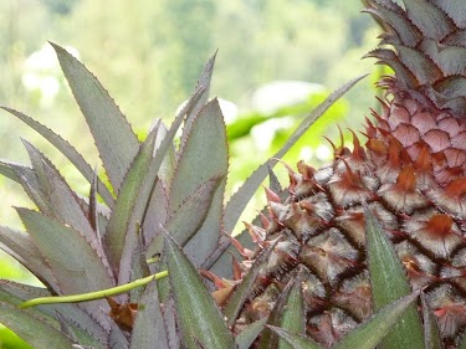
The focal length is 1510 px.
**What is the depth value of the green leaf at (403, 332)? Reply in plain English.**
The green leaf at (403, 332) lies at roughly 21 inches from the camera.

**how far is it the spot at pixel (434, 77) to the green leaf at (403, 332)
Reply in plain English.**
The vector from the spot at pixel (434, 77) to the green leaf at (403, 332) has a length of 4 inches.

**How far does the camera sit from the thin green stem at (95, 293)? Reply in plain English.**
In camera coordinates, the thin green stem at (95, 293) has a depth of 21 inches.

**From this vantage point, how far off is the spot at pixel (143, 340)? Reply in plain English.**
In this image, the depth of the spot at pixel (143, 340) is roughly 21 inches.

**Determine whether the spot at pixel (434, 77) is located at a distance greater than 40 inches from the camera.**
nope

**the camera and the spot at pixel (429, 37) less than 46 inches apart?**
yep

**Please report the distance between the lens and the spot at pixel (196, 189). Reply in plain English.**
The spot at pixel (196, 189) has a depth from the camera of 22 inches.

